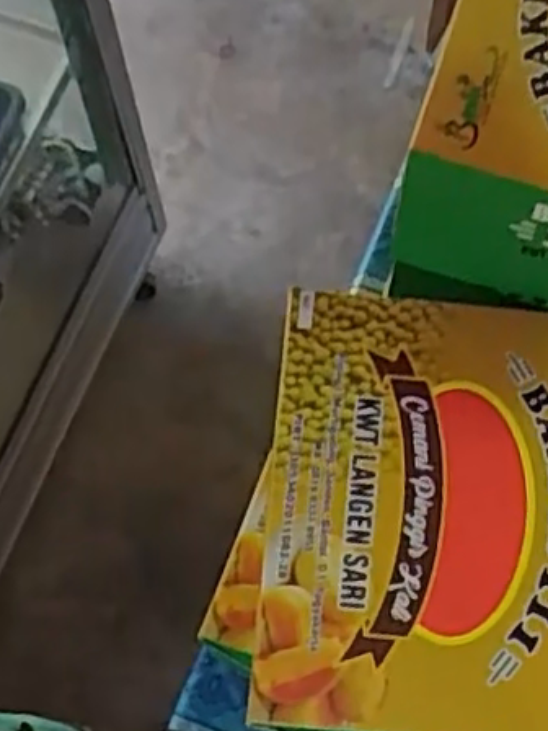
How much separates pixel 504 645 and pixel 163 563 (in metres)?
1.051

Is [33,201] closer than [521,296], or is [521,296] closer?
[521,296]

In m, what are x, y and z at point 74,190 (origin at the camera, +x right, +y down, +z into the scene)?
(-0.222, -0.189, 1.191)

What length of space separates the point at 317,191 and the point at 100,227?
1.126ft

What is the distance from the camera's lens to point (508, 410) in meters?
0.339

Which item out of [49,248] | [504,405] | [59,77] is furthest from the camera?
[49,248]

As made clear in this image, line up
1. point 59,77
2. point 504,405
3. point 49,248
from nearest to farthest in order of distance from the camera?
1. point 504,405
2. point 59,77
3. point 49,248

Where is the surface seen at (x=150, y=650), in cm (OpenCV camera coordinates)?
(-16.3, 37.2, 125.6)

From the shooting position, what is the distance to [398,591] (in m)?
0.316

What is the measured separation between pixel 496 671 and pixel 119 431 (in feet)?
3.684

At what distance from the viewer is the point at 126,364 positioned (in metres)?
1.411

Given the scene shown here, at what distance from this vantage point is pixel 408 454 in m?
0.335

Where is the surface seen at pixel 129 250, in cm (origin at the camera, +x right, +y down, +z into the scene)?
(-17.3, -13.2, 126.3)

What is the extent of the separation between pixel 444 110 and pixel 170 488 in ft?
3.538

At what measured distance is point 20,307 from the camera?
1.199 metres

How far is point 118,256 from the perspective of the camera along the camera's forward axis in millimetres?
1251

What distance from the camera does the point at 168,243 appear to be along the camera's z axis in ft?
4.700

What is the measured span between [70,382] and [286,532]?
3.164 feet

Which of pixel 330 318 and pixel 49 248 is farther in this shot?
pixel 49 248

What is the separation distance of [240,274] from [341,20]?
0.454 metres

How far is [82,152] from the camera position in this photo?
1.260m

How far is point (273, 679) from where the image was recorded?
307 millimetres

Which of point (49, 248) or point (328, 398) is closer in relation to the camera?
point (328, 398)
